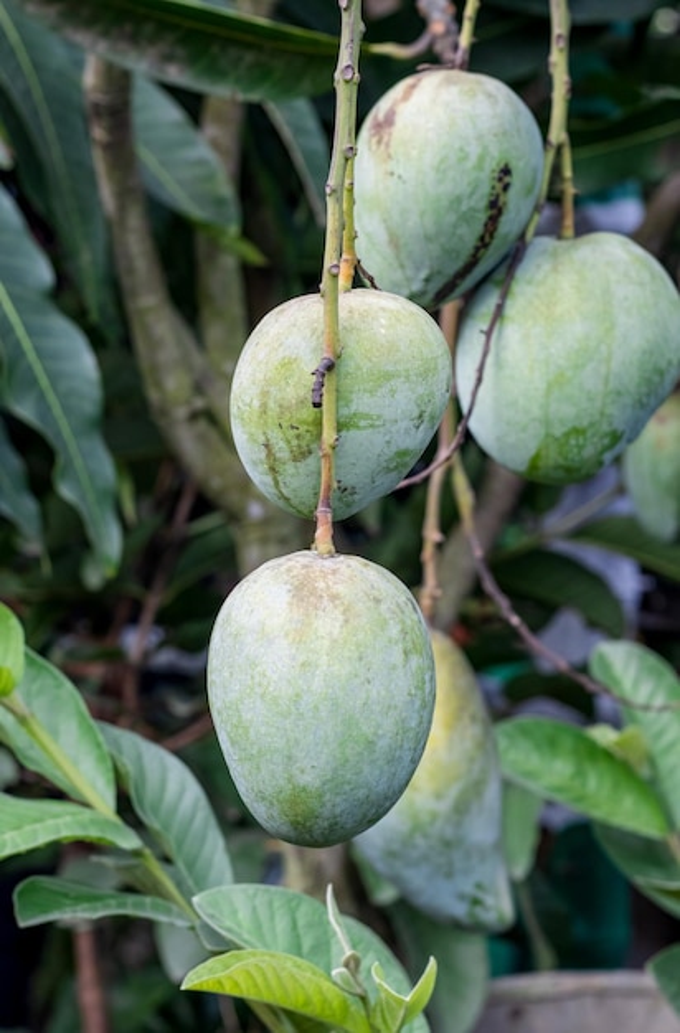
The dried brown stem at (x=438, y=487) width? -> 0.2 inches
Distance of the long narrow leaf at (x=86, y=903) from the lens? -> 26.2 inches
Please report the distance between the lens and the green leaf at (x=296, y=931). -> 26.5 inches
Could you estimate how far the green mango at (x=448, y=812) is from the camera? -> 29.4 inches
